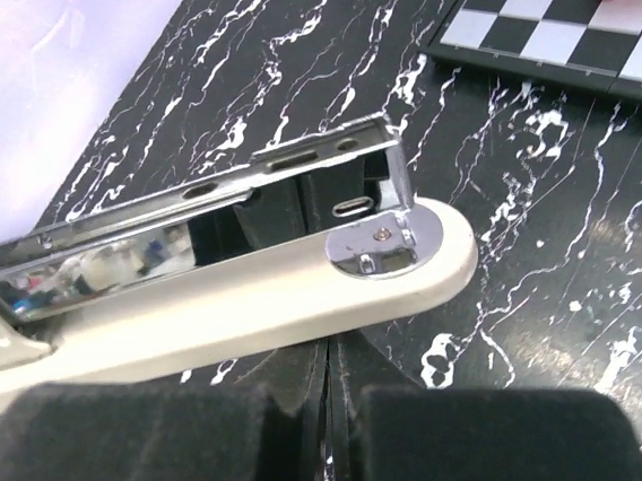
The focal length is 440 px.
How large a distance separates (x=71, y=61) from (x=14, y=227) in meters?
0.240

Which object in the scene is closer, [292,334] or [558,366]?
[292,334]

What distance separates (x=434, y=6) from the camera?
43.0 cm

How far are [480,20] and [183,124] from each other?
1.111 ft

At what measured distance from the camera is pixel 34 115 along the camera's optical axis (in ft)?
1.940

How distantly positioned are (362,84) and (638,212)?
0.261 metres

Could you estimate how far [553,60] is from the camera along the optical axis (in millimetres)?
331

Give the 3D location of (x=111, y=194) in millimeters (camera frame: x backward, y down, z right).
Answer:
(-539, -55, -252)

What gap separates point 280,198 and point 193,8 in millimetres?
620

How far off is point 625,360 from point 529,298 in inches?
2.59

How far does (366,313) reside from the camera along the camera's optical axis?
10.1cm

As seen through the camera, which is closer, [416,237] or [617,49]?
[416,237]

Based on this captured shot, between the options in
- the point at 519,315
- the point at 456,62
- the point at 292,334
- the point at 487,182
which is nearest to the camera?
the point at 292,334

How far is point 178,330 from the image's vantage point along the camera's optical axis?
0.105m

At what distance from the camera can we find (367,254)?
0.340ft

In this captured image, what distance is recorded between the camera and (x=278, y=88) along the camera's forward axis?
481mm

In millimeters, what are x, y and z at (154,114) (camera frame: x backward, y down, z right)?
(-562, -157, -208)

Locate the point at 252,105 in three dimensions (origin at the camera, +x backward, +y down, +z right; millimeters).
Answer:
(-489, -147, -74)

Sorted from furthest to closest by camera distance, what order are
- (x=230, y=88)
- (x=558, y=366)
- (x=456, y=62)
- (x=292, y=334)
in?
(x=230, y=88), (x=456, y=62), (x=558, y=366), (x=292, y=334)

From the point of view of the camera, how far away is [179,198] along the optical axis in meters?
0.105

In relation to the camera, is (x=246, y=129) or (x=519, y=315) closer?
(x=519, y=315)

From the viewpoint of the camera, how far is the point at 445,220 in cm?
10.8

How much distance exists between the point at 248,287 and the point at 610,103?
1.098 feet
